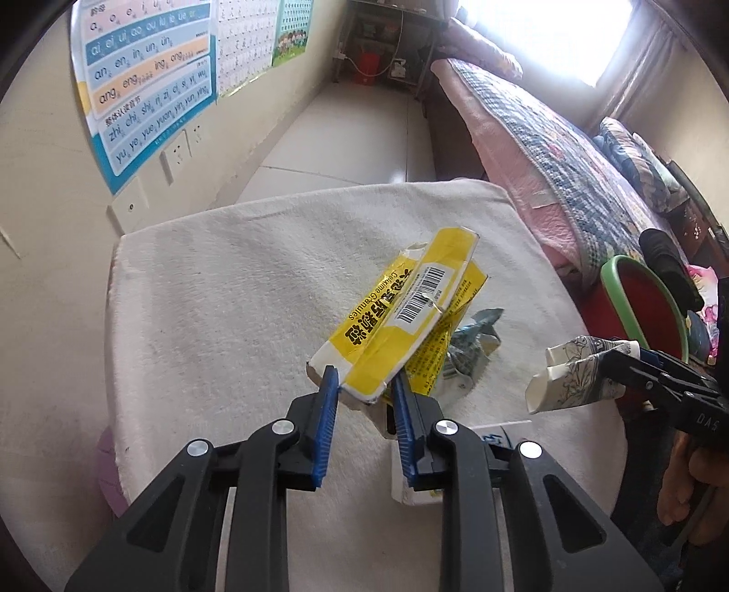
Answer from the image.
Let me know the depth of point (332, 526). Round it. Spell it out.
Fifteen centimetres

The white towel-covered table seen at (228, 292) — depth? Round it. Spell it out.
Twenty-two centimetres

Depth of the flattened yellow box seen at (406, 314) from the viewer? Round it. Spell it out.
Thirteen centimetres

which one closer to camera, point (207, 370) or the patchwork quilt seen at (547, 150)?
Point (207, 370)

For this image, determine the depth of point (342, 423). Round it. Spell it out.
Nineteen centimetres

the depth at point (395, 502)? Round it. Spell it out.
Seventeen centimetres

What's the distance to point (215, 417) from the camera position? Round it. Spell it out.
Seventeen centimetres

What's the distance from my viewpoint to point (551, 400)? Round it. Spell it out.
Fourteen centimetres

